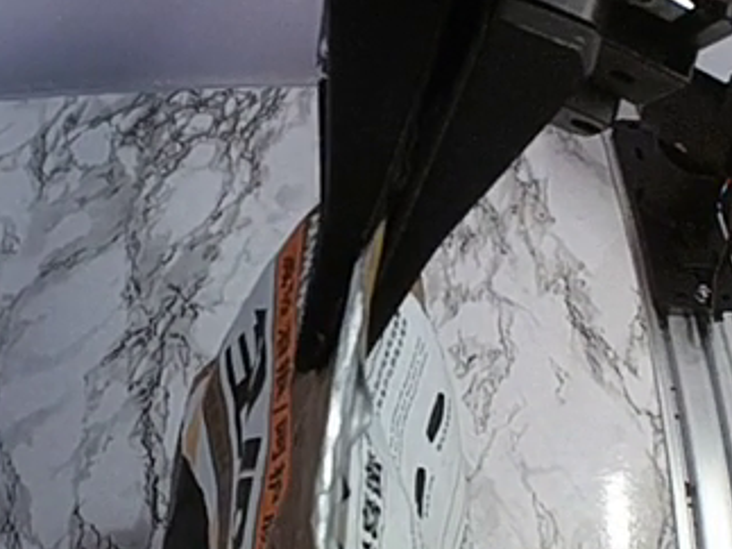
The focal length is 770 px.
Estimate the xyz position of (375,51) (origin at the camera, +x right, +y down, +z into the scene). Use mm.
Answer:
(2, -38, 126)

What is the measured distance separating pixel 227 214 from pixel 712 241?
369mm

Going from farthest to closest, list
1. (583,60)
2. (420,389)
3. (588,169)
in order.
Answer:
(588,169) → (420,389) → (583,60)

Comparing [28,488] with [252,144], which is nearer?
[28,488]

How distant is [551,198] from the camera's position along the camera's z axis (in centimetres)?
58.4

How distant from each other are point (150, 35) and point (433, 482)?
60.1 centimetres

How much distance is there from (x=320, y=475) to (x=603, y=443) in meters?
0.380

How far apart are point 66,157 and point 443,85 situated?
572 mm

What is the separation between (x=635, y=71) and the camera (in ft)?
0.512

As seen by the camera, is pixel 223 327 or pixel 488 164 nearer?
pixel 488 164

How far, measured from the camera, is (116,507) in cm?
42.8

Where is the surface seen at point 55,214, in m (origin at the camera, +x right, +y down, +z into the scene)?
(-0.252, -0.050, 0.586)

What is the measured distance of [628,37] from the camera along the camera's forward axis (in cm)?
14.6

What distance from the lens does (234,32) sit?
710 millimetres

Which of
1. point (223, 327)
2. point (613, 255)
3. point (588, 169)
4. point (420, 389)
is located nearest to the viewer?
point (420, 389)

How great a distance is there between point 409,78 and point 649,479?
0.385 m

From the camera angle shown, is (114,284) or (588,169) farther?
(588,169)

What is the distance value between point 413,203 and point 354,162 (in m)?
0.013

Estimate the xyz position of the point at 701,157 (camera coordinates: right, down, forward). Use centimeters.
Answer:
(22.7, -7.7, 48.0)

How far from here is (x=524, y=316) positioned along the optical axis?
1.689 ft

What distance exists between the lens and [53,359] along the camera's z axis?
49.5cm

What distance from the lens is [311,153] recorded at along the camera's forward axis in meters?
0.623

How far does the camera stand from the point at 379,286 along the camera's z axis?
0.460 feet
